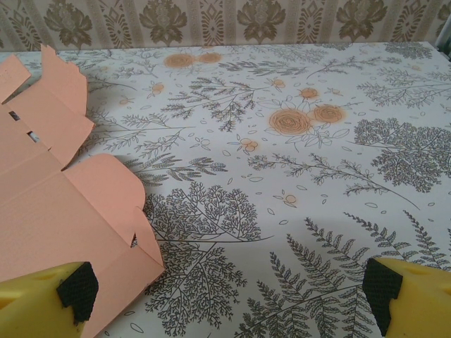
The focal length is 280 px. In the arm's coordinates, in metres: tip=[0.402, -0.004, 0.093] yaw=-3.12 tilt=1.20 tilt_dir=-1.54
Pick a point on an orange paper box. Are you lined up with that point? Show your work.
Orange paper box: at (79, 213)
Where the gripper would land if it went straight down: (235, 332)
Offset right in the image ≈ -0.115 m
Offset up in the image ≈ 0.082 m
Image right, in the arm's axes = (cos(yaw), sin(yaw)) = (cos(-3.12), sin(-3.12)) = (-1.000, -0.022)
Image up, in the arm's axes = (-sin(yaw), cos(yaw)) = (0.022, -1.000)
Move = offset right · image right + offset up · image up = -0.115 · (-1.000, -0.022) + 0.082 · (0.022, -1.000) = (0.117, -0.079) m
Goal = tip + move = (0.402, -0.004) + (0.117, -0.079) = (0.519, -0.083) m
Length of the move = √(0.117² + (-0.079)²) = 0.141 m
Lined up (within 0.02 m)? 0.141 ≥ 0.02, so no
